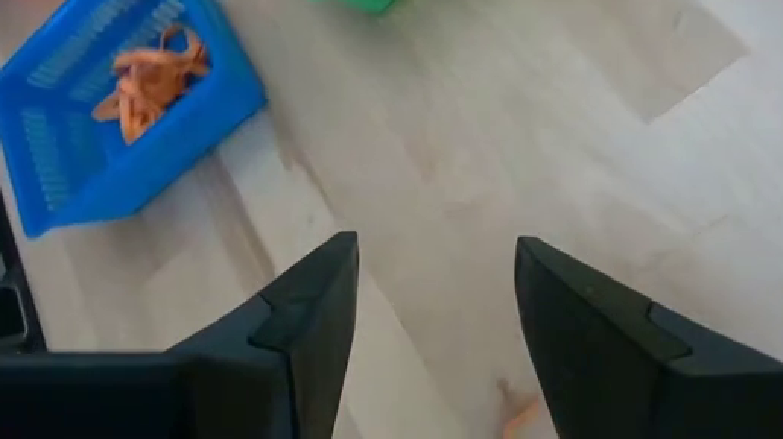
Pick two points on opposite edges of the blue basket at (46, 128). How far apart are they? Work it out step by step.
Physical size: about 11.6 cm
Opposite edges: (44, 24), (174, 179)
Size in pixels = sqrt((174 - 44)^2 + (179 - 24)^2) = 202 px
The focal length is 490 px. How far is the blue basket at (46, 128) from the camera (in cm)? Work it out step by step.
Distance = focal length * physical size / size in pixels = 490 * 11.6 / 202 = 28.1 cm
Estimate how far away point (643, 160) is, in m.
0.203
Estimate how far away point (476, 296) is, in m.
0.222
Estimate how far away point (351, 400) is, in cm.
23.8
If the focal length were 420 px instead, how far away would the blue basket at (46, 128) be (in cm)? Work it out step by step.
Distance = focal length * physical size / size in pixels = 420 * 11.6 / 202 = 24.1 cm
